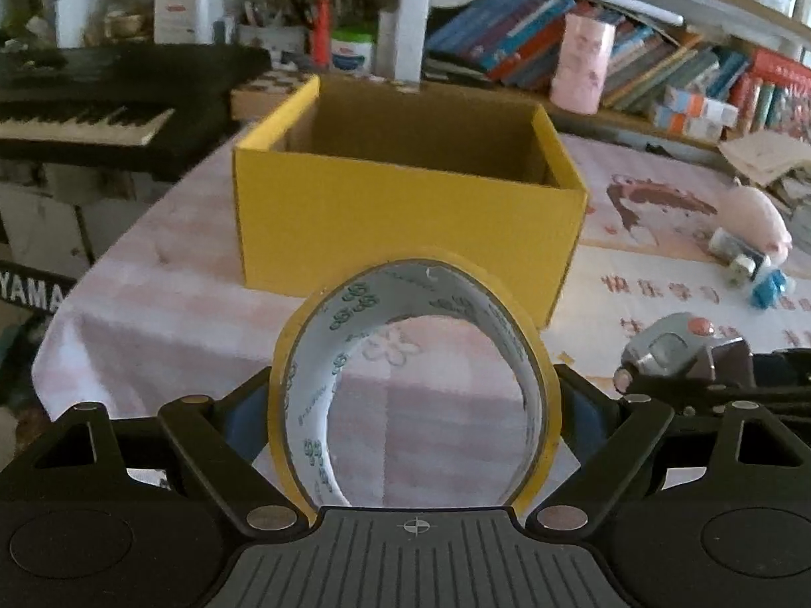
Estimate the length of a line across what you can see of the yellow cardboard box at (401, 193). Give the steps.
True size: about 23.5 cm
Edges: (234, 173), (583, 216)
Size in pixels = sqrt((583 - 234)^2 + (216 - 173)^2) = 352 px
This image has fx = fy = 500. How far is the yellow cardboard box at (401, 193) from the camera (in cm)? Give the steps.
Depth = focal length * true size / size in pixels = 500 * 23.5 / 352 = 33.4 cm
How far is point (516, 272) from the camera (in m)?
0.343
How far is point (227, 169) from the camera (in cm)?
53.8
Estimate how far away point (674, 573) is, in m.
0.045
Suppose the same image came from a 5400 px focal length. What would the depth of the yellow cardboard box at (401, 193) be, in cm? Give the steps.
Depth = focal length * true size / size in pixels = 5400 * 23.5 / 352 = 360.5 cm
